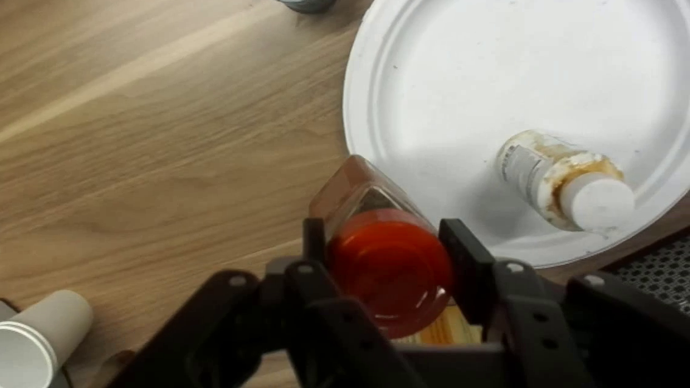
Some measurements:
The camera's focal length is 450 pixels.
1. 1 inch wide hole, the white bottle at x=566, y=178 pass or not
no
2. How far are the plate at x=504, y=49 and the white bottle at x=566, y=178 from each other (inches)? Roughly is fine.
4
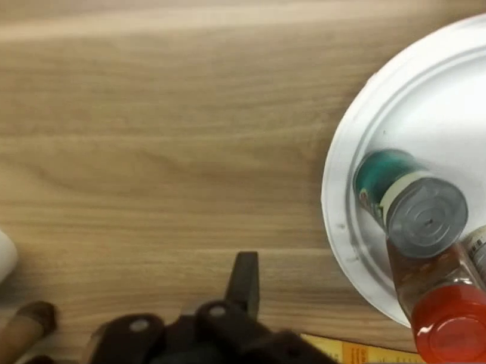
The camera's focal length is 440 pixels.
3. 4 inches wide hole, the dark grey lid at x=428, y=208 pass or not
yes
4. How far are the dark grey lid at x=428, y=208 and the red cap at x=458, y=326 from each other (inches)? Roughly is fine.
2
